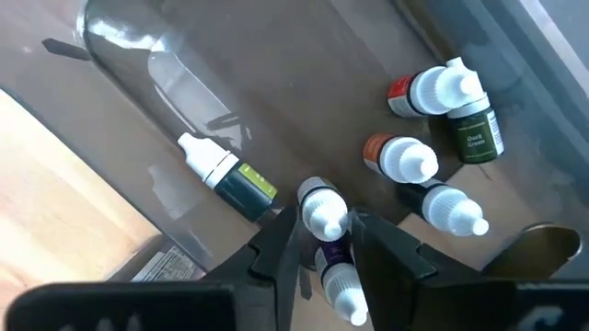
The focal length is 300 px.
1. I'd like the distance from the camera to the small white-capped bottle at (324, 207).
10.3 cm
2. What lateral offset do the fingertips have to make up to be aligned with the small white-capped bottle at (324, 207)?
left: 0.2 cm
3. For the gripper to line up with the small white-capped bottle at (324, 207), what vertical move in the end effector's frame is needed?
up: 0.6 cm
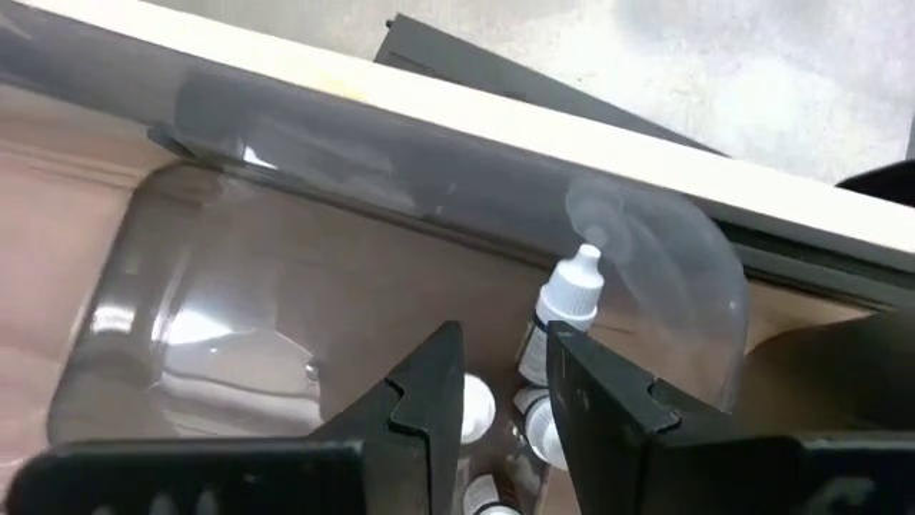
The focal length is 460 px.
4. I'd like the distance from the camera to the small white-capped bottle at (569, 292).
13.6 cm
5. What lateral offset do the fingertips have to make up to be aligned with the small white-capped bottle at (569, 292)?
right: 2.0 cm
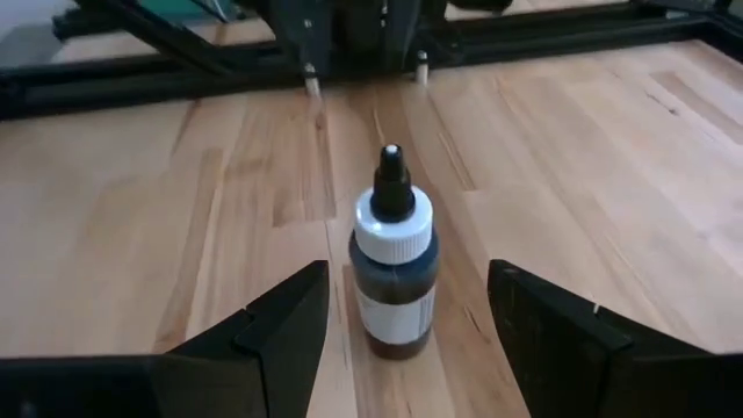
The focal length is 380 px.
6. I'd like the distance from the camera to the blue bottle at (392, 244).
12.2 cm
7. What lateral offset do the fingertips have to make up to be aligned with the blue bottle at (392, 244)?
left: 0.6 cm
